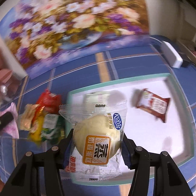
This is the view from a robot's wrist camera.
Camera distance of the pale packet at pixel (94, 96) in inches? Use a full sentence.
Along the camera's viewing axis, the pale packet at pixel (94, 96) is 9.0 in out.
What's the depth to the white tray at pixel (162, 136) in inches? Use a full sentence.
The white tray at pixel (162, 136) sits 6.4 in from the camera.
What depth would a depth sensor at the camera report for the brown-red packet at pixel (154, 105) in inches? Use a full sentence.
The brown-red packet at pixel (154, 105) lies at roughly 7.0 in from the camera.
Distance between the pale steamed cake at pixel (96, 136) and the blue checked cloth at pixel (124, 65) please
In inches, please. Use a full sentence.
A string stretched from the pale steamed cake at pixel (96, 136) to the blue checked cloth at pixel (124, 65) would measure 10.3 in.
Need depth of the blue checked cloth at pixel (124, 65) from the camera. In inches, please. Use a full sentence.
From the viewpoint of this photo, the blue checked cloth at pixel (124, 65) is 11.1 in away.
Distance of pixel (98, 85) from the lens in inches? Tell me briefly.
The camera sees pixel (98, 85) at a depth of 9.2 in.
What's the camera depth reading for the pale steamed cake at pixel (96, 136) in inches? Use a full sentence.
The camera is separated from the pale steamed cake at pixel (96, 136) by 3.2 in.
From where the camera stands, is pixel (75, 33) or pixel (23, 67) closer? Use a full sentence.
Of pixel (75, 33) and pixel (23, 67), the lower depth value goes to pixel (75, 33).
